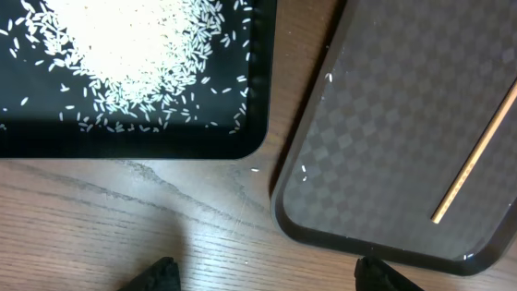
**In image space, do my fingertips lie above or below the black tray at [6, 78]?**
Below.

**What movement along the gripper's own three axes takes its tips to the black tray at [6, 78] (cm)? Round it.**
18 cm to the left, 4 cm up and 14 cm forward.

